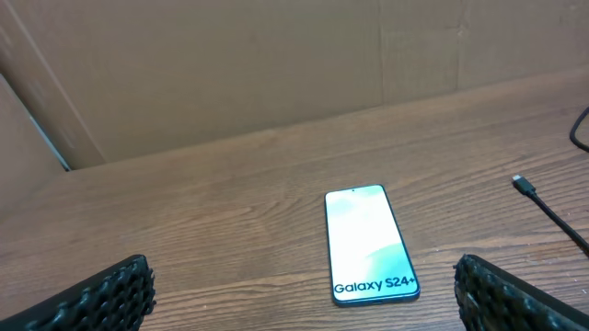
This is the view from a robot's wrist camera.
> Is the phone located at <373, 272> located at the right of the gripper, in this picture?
Yes.
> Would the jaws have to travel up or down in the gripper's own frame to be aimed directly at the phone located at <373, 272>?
Down.
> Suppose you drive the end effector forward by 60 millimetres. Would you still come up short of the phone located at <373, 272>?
Yes.
